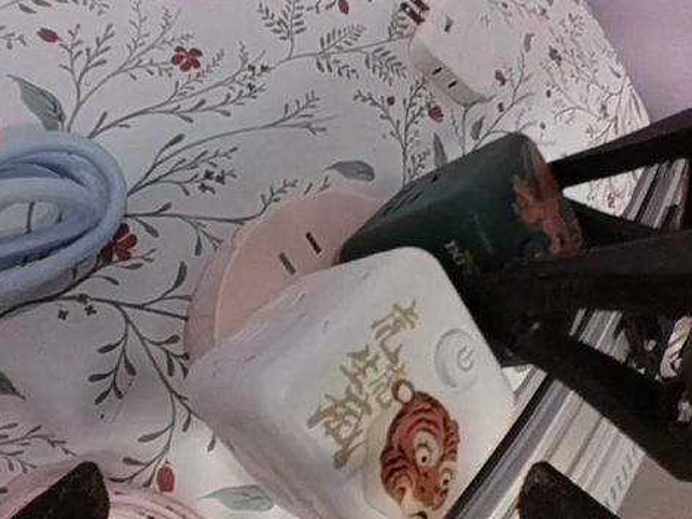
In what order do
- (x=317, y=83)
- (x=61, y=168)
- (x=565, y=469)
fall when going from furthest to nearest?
(x=565, y=469), (x=317, y=83), (x=61, y=168)

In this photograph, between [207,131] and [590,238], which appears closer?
[590,238]

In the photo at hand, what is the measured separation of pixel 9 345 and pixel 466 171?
0.161 metres

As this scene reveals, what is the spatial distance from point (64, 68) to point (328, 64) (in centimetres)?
12.9

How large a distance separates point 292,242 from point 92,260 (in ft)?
0.248

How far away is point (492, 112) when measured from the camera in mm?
307

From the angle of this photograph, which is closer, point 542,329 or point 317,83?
point 542,329

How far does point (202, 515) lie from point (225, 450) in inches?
1.11

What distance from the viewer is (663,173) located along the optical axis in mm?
474

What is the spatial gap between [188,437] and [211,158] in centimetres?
11.3

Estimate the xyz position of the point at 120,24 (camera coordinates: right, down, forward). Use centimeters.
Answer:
(-9.7, -10.2, 18.6)

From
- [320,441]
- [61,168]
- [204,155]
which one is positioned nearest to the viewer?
[320,441]

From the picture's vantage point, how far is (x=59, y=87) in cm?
16.9

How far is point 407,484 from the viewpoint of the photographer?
9.7 cm

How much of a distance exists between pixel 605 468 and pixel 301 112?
323mm

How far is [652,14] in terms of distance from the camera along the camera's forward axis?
1.485 feet

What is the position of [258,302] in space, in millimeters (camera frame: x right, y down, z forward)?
(-27, 14, 155)

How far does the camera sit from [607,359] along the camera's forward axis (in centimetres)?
11.5

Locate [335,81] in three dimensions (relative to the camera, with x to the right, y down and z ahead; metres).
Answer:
(-0.005, -0.089, 0.243)

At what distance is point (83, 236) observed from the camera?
0.490 feet

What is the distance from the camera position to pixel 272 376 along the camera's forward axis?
0.088 metres

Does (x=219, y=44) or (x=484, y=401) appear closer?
(x=484, y=401)

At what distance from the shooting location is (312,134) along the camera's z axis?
9.04 inches
